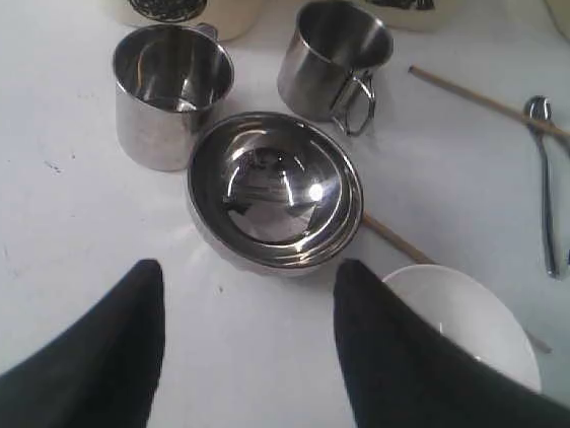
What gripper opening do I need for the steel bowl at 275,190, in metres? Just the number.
0.114
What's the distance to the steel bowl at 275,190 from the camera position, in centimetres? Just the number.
34.7
